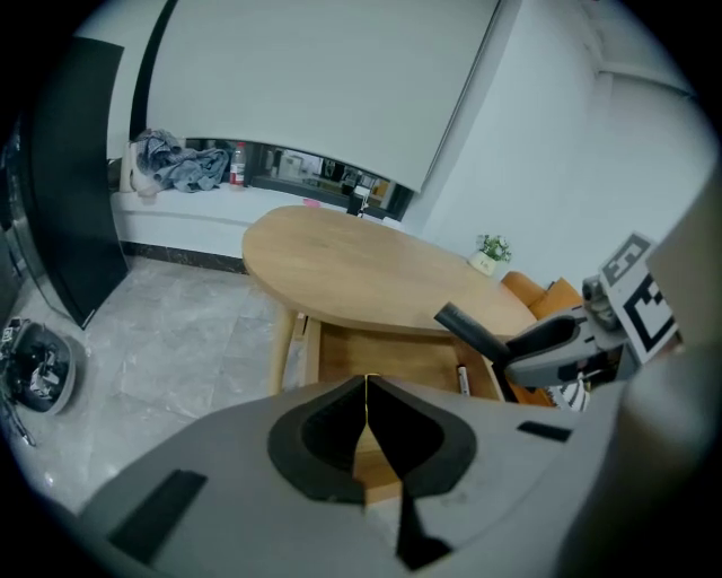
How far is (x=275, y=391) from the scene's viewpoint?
1.311 ft

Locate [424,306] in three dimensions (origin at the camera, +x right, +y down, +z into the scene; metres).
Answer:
(0.101, 0.028, 0.269)

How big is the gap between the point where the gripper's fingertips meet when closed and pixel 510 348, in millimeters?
182

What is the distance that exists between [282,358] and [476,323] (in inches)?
14.72

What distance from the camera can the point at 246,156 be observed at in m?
0.571

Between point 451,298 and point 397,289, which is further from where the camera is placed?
point 451,298

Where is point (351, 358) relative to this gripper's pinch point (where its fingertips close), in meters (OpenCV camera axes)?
(-0.028, 0.062, 0.162)

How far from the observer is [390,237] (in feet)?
1.705

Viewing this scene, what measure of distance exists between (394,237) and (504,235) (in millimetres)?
858

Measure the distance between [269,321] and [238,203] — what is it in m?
0.519

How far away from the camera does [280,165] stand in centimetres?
91.2

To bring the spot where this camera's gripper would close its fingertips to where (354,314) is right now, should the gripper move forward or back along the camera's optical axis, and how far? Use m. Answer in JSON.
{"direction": "forward", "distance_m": 0.091}

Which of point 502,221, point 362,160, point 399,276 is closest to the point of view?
point 399,276

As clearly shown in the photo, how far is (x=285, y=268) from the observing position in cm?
22.3

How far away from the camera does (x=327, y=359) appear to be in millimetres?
255

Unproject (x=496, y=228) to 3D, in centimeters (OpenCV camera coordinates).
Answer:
(78.7, -36.0, 81.7)

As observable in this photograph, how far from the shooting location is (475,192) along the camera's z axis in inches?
26.91

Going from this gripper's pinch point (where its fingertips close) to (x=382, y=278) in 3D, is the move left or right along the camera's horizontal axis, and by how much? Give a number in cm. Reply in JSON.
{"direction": "right", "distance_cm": 2.7}

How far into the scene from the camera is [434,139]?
0.627 metres

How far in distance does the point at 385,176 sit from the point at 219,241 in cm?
85.1

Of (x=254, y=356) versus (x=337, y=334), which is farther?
(x=254, y=356)

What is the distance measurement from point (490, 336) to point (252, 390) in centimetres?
62.2

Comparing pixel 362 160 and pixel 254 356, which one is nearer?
pixel 254 356

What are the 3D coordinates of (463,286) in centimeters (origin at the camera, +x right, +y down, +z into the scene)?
(27.0, -0.9, 42.0)

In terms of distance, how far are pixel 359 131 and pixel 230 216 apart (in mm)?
680

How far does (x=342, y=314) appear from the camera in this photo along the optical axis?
0.193 m

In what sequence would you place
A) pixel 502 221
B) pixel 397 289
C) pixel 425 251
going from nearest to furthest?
pixel 397 289 < pixel 425 251 < pixel 502 221
